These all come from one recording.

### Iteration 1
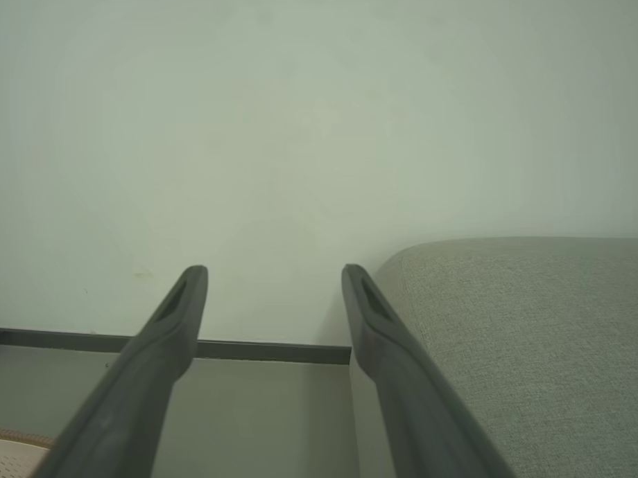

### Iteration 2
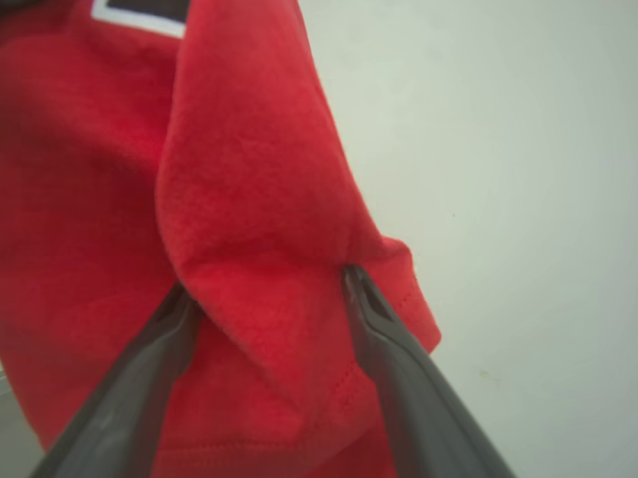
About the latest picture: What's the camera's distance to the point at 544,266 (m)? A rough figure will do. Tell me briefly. 0.42 m.
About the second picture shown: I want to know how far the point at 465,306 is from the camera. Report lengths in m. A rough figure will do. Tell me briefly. The depth is 0.51 m.
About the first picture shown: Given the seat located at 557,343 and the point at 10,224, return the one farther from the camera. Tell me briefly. The farther one is the point at 10,224.
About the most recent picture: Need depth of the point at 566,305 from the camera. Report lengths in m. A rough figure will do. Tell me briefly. Around 0.41 m.
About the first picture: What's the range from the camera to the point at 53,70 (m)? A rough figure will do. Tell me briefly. It's 0.41 m away.
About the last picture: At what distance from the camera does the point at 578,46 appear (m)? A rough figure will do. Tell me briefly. Roughly 0.35 m from the viewpoint.
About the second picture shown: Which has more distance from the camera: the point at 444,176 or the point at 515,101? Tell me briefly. I'd go with the point at 444,176.
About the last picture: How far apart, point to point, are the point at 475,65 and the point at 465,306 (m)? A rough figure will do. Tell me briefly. 0.32 m or so.
